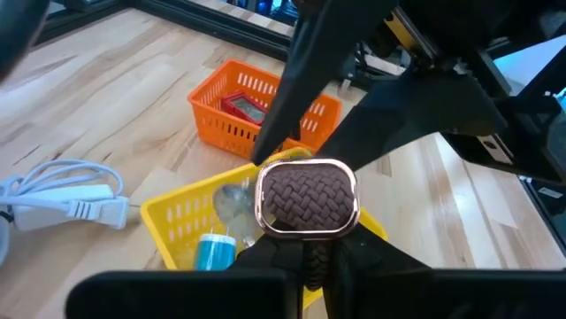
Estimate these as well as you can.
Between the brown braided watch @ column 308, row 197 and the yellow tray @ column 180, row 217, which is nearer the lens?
The brown braided watch.
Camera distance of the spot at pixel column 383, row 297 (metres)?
~0.048 m.
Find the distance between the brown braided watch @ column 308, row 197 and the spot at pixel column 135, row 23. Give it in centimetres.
~53.3 cm.
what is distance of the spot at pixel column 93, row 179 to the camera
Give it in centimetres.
~23.5 cm.
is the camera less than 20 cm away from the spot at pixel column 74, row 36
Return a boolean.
False
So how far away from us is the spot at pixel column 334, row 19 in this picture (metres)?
~0.093 m.
